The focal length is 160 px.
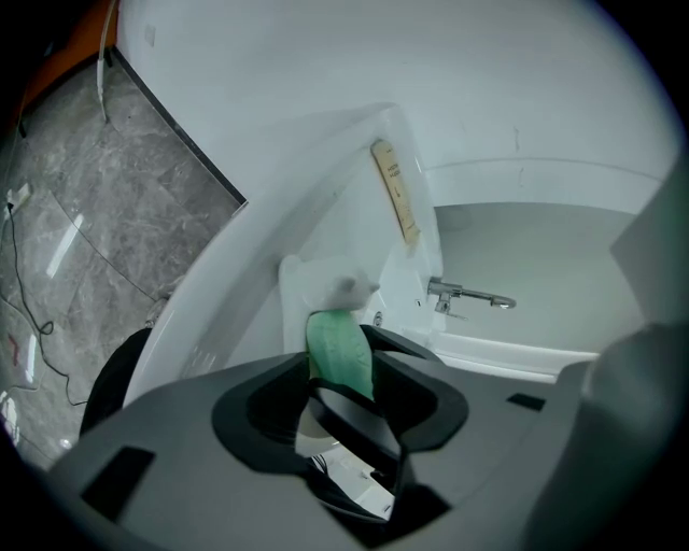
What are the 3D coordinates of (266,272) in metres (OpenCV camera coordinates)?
(-0.059, -0.003, 0.117)

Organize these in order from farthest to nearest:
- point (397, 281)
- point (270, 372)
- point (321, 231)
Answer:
point (397, 281)
point (321, 231)
point (270, 372)

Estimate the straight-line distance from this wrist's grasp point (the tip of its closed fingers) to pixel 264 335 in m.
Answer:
0.073

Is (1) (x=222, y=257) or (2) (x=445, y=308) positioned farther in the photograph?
(2) (x=445, y=308)

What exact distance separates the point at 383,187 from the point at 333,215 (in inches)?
5.71

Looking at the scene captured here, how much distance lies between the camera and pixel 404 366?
74 millimetres

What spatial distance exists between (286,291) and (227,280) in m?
0.044

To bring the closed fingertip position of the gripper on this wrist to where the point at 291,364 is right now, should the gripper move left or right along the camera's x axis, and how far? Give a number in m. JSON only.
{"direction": "left", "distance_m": 0.037}

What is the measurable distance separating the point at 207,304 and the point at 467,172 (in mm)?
417

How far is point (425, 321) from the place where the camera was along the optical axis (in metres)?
0.588

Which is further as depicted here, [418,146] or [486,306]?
[486,306]

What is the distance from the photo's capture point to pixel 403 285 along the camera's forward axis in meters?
0.451

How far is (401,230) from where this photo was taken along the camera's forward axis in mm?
321

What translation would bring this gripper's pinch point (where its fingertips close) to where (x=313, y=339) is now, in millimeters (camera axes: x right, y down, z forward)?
(-29, -9, -1)

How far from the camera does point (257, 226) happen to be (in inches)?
3.99

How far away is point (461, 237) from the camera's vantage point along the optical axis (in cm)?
55.8

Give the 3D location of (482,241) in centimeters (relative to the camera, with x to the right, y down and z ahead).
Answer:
(54.3, -13.6, 51.4)

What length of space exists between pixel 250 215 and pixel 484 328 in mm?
1580

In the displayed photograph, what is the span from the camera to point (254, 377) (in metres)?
0.061

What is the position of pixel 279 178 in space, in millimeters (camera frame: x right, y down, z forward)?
(-51, -78, 112)

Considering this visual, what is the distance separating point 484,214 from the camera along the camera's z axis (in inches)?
17.07

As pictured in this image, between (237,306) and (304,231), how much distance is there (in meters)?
0.083

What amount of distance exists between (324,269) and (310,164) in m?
0.105

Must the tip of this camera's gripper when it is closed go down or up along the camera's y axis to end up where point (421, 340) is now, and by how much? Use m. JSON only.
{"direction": "down", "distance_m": 0.241}

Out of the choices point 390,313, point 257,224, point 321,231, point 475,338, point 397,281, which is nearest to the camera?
point 257,224

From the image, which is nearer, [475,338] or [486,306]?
[486,306]

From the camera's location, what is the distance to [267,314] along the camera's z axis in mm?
122
